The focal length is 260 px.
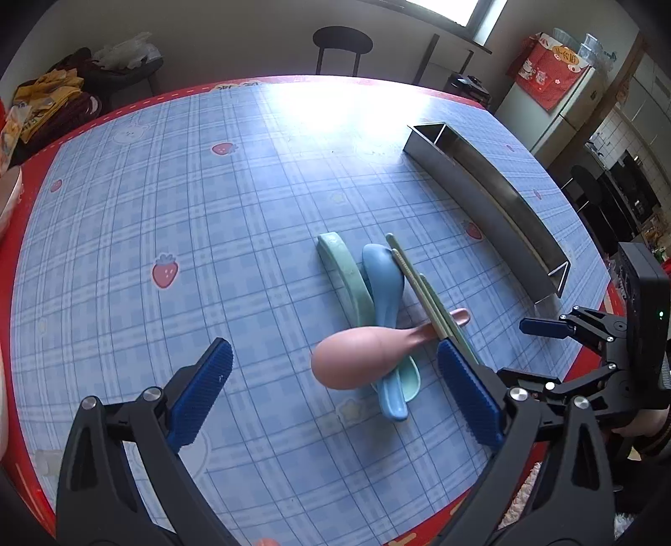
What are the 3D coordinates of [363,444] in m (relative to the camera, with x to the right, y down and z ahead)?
(0.020, 0.124, 0.153)

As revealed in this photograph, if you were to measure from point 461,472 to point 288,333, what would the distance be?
192 mm

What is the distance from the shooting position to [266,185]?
24.2 centimetres

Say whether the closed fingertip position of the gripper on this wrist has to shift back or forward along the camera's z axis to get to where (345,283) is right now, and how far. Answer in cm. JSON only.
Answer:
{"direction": "forward", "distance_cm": 6.2}

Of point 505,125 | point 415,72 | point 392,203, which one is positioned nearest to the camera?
point 392,203

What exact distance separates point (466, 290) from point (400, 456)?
167 mm

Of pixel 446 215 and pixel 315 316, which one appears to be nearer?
pixel 315 316

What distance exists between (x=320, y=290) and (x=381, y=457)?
13.9 cm

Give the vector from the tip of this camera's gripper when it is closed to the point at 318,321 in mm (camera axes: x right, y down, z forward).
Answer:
(-12, 3, 61)

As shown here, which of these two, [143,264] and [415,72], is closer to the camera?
[143,264]

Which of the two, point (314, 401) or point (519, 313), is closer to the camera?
point (314, 401)

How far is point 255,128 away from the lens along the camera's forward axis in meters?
0.284

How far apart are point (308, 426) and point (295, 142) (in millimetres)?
293

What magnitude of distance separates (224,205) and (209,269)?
0.218 feet

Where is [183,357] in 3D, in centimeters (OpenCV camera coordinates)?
(-10.9, 6.2, 15.4)

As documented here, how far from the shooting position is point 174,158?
23.5cm

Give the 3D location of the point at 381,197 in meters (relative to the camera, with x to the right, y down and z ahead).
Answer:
(0.050, -0.078, 0.268)

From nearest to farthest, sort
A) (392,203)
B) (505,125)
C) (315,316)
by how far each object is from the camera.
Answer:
1. (315,316)
2. (392,203)
3. (505,125)

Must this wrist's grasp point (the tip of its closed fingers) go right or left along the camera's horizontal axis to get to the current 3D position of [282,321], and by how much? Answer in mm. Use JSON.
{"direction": "left", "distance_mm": 39}

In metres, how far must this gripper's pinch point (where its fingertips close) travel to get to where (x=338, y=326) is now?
0.062

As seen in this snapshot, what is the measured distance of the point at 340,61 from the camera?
0.896 meters

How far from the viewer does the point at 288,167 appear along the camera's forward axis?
26.0cm

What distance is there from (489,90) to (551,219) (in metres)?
1.845

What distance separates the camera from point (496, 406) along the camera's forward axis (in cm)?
6.1

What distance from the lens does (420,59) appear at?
3.516 ft

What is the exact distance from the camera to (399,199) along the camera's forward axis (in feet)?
0.896

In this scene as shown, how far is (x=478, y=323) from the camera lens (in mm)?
222
